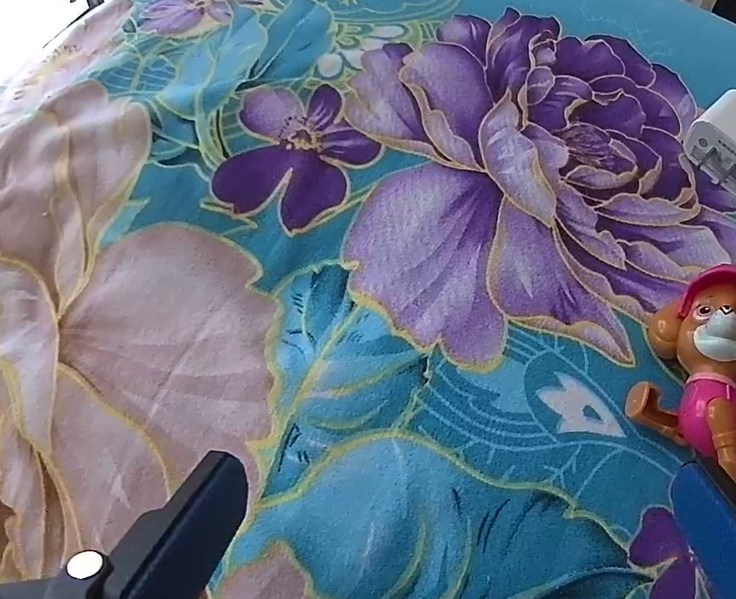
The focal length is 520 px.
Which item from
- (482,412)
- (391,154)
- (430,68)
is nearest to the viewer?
(482,412)

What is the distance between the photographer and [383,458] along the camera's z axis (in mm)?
141

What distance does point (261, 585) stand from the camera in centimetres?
12.4

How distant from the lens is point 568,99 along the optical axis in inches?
8.44

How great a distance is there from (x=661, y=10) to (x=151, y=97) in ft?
1.01

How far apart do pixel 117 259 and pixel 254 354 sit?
7.0cm

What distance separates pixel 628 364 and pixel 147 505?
15.9cm

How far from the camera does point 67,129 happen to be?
0.20 metres

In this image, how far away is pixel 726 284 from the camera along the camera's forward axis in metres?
0.13

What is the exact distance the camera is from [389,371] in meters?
0.15

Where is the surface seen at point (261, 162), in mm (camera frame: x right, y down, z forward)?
(-43, -53, 195)

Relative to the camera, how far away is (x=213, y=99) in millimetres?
206

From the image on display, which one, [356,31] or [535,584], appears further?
[356,31]

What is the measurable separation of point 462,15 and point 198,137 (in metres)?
0.16

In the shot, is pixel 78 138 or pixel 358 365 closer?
pixel 358 365

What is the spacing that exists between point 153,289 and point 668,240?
19.4cm

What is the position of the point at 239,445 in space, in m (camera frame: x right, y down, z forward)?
(-0.039, 0.042, 0.144)

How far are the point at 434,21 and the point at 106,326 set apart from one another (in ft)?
0.71

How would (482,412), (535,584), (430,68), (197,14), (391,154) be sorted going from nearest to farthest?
1. (535,584)
2. (482,412)
3. (391,154)
4. (430,68)
5. (197,14)

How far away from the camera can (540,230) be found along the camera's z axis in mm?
176

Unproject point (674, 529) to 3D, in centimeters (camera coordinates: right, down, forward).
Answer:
(8.9, 7.0, 12.2)

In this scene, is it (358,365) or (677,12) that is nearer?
(358,365)

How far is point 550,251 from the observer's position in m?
0.17
